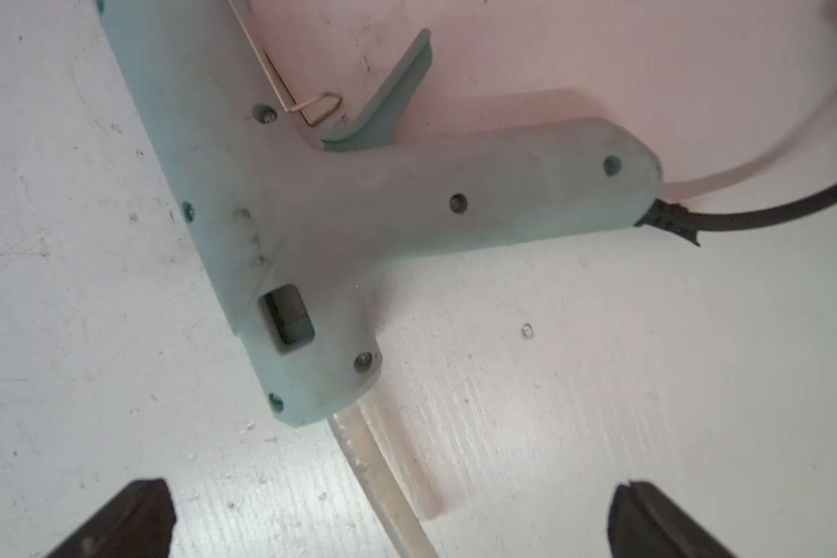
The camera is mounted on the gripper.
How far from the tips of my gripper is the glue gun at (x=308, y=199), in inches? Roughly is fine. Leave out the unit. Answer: 3
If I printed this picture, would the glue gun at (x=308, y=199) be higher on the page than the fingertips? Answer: yes
